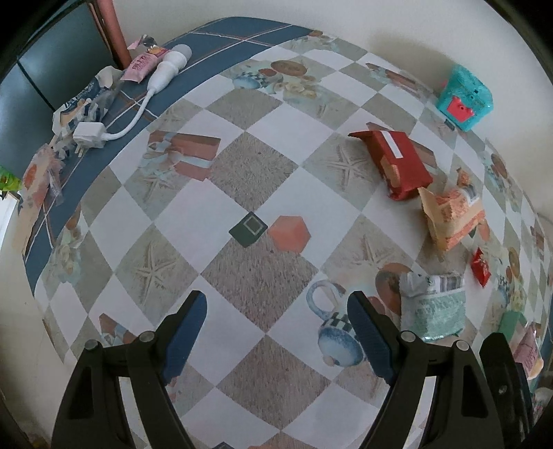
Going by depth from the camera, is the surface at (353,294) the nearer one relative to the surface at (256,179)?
Yes
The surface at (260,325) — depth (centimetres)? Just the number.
14.2
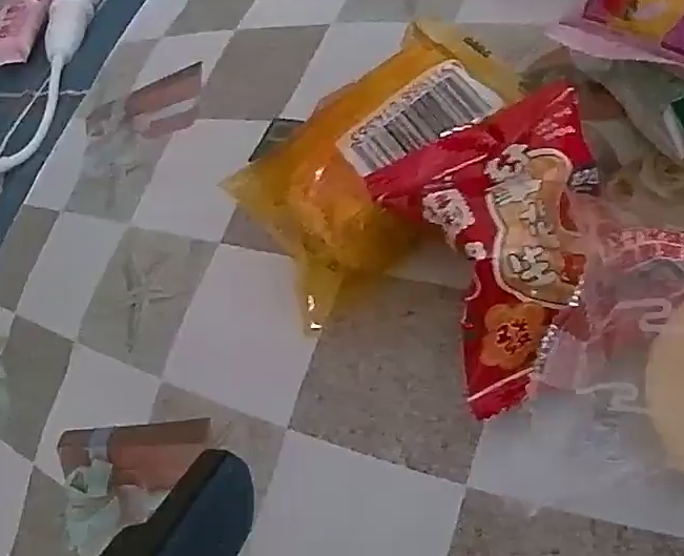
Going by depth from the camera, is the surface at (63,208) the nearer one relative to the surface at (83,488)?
No
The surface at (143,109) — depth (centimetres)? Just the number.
34.3
